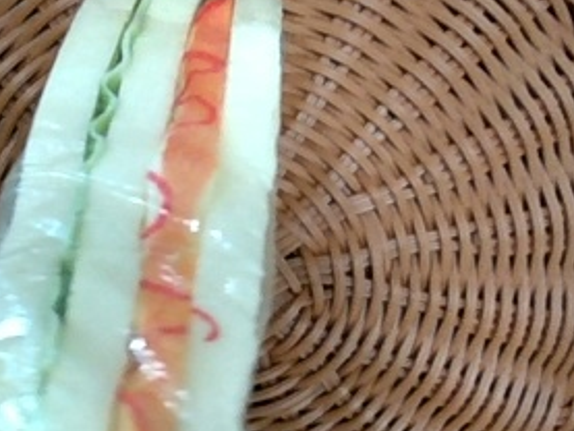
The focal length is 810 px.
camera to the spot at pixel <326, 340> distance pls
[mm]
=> Approx. 228 millimeters.
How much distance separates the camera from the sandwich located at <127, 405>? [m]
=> Approx. 0.128 meters.
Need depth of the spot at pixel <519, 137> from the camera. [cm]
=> Approx. 22.1 centimeters.
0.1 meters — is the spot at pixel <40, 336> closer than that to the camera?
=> No.
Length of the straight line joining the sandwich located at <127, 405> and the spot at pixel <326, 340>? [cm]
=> Approx. 10.7 centimeters.
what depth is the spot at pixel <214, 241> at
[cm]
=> Approx. 14.4 centimeters.
